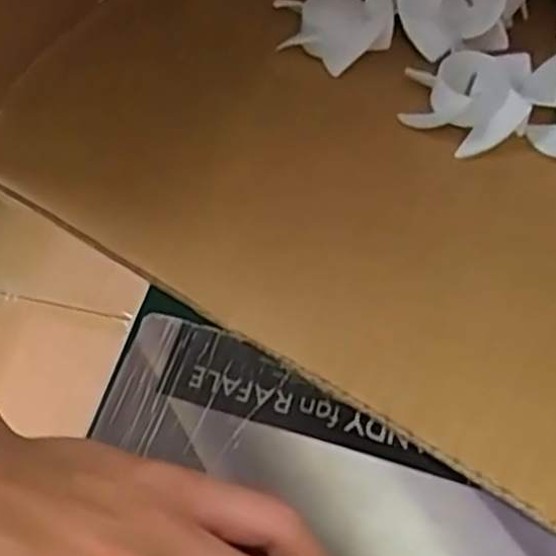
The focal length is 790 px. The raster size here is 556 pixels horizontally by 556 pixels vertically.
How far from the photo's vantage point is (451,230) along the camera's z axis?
1.028 ft

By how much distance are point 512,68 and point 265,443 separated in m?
0.164

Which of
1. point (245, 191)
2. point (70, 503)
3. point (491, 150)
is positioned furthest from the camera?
point (245, 191)

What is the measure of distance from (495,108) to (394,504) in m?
0.144

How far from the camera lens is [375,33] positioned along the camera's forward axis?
310 millimetres

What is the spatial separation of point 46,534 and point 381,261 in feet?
0.650

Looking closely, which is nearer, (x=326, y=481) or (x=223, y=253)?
(x=326, y=481)

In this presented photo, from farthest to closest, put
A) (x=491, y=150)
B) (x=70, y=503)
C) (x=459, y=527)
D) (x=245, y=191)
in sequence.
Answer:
(x=245, y=191) > (x=491, y=150) > (x=459, y=527) > (x=70, y=503)

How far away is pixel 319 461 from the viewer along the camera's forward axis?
23.9cm

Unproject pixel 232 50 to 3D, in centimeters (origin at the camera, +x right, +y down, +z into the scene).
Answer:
(-2.1, -9.9, 35.1)

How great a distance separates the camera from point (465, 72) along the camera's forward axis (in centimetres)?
29.9

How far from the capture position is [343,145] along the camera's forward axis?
13.09 inches

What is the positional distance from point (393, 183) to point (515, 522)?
5.51 inches

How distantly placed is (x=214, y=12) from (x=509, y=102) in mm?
132

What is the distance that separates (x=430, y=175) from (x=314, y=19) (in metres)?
0.075

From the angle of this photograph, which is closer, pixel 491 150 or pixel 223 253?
pixel 491 150

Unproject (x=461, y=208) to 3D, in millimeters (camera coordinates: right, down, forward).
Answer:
(66, -25, 307)

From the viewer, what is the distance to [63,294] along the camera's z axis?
0.766 meters

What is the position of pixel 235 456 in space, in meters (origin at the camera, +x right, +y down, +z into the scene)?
(-0.014, 0.055, 0.239)

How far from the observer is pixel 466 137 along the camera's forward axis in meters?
0.299

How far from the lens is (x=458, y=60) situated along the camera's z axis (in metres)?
0.301

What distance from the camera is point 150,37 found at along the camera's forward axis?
0.370 meters
